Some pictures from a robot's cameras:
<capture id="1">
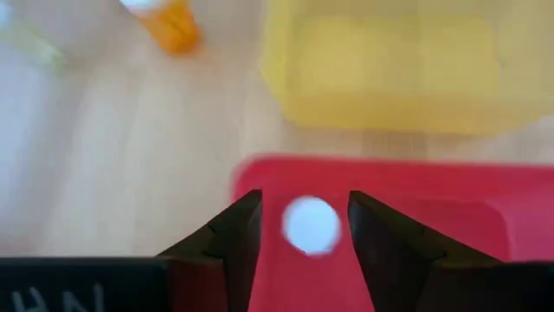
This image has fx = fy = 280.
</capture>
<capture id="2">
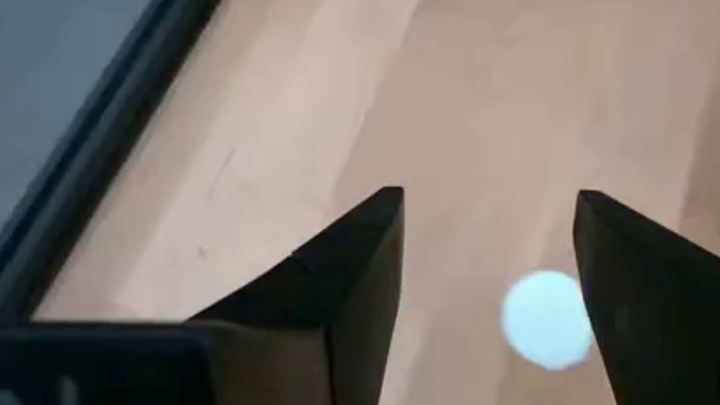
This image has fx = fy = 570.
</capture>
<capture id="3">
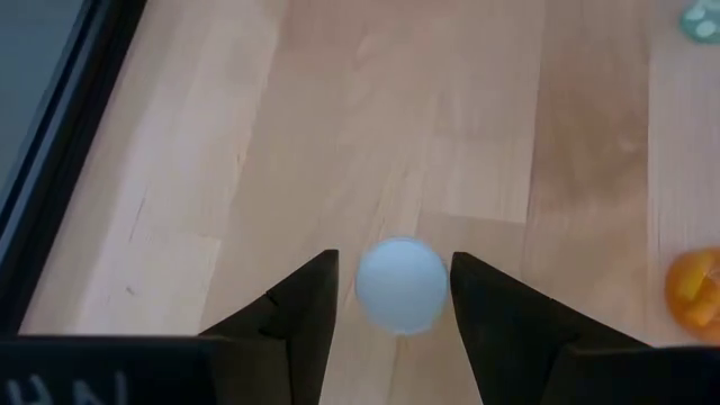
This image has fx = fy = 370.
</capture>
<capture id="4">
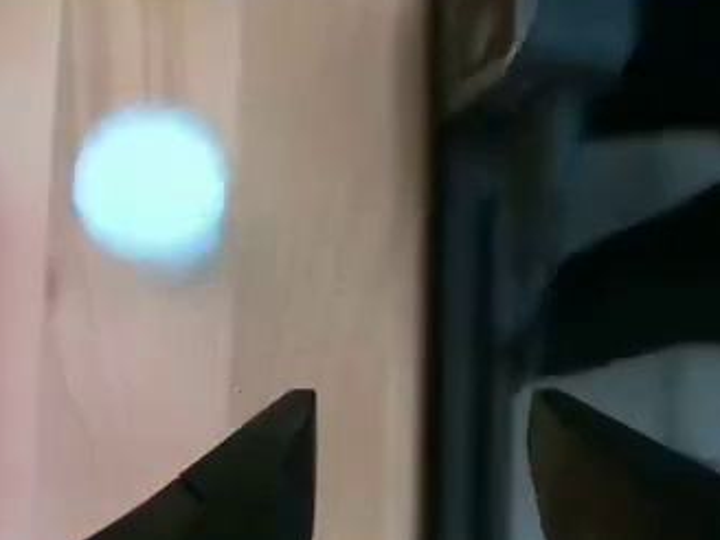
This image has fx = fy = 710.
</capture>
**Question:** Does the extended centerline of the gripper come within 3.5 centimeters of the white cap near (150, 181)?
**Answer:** nope

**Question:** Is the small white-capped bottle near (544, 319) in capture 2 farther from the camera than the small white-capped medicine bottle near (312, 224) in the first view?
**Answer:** yep

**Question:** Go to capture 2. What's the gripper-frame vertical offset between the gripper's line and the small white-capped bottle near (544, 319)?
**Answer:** down 5.6 centimeters

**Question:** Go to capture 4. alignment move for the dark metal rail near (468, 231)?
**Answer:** right 2.1 centimeters, up 0.8 centimeters

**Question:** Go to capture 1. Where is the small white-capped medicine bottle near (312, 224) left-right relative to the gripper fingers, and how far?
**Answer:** right 0.6 centimeters

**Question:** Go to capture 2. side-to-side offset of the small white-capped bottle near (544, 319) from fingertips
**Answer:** right 2.0 centimeters

